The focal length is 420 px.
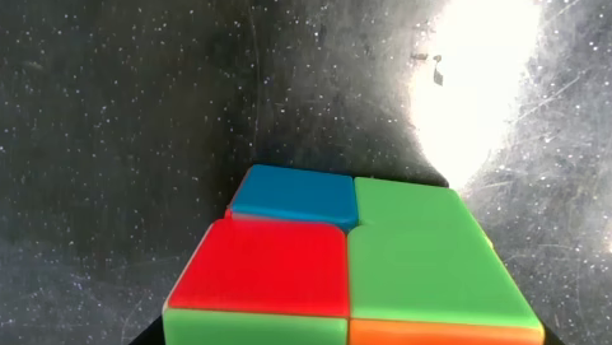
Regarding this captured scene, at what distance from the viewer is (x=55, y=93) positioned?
113 mm

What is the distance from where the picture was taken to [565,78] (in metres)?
0.11

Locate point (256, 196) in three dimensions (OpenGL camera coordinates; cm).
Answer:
(-1.2, -0.6, -9.9)

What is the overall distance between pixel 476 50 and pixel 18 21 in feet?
0.39

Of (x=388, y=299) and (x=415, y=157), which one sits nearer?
(x=388, y=299)

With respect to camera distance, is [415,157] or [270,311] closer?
[270,311]

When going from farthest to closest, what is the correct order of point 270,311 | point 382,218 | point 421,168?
point 421,168 > point 382,218 > point 270,311

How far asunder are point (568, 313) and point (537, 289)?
14 millimetres

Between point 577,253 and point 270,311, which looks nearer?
point 270,311

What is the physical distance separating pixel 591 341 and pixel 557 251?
38 millimetres

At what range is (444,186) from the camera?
11.8 cm

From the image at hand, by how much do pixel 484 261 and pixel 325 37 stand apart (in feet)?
0.22

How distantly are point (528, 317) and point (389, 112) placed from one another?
2.42 inches

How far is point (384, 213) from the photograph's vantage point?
0.323 feet

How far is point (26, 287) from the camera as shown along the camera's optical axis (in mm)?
134

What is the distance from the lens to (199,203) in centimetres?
12.2

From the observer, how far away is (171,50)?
109 mm

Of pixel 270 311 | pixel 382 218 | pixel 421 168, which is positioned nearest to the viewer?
pixel 270 311

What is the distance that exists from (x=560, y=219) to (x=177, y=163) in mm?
113

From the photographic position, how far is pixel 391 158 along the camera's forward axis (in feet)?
0.38

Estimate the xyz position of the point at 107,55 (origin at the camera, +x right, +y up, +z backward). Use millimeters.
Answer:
(-53, 31, -111)

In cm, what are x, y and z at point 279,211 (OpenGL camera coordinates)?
(-0.6, -0.9, -9.3)

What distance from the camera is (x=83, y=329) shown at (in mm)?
139
